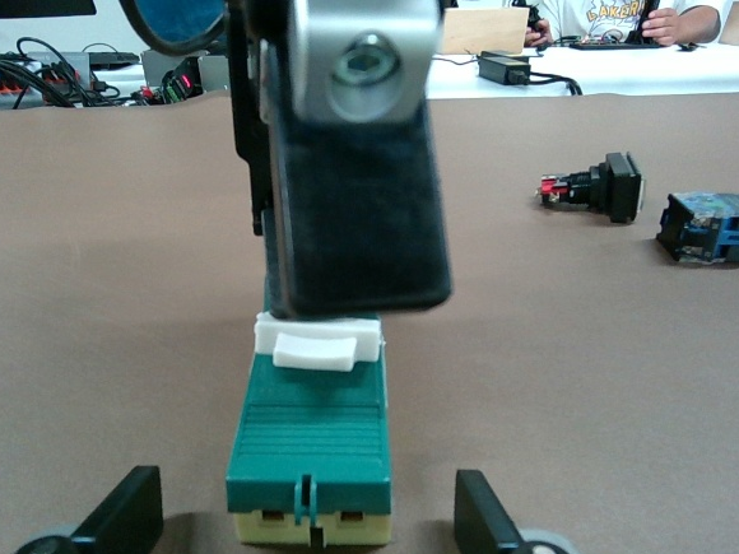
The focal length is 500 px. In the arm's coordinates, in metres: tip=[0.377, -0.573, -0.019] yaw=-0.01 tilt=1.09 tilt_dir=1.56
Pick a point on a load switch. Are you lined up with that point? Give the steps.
Load switch: pixel (310, 446)
Going straight down, the gripper lands at: (308, 497)
Offset right in the image ≈ 0.003 m
Offset up in the image ≈ -0.011 m, ignoring height (the point only appears above the landing spot because of the viewpoint)
Image right, in the arm's axes = (cos(yaw), sin(yaw)) = (cos(-0.01), sin(-0.01)) = (1.000, -0.010)
Image up, in the arm's axes = (-sin(yaw), cos(yaw)) = (0.010, 1.000)
Move = offset right × image right + offset up × image up = 0.003 × (1.000, -0.010) + (-0.011) × (0.010, 1.000) = (0.003, -0.011) m
Goal = tip + move = (0.377, -0.573) + (0.003, -0.011) = (0.380, -0.584) m
Distance to move = √(0.003² + (-0.011)²) = 0.011 m
Lined up (within 0.02 m)? 0.011 < 0.02, so yes
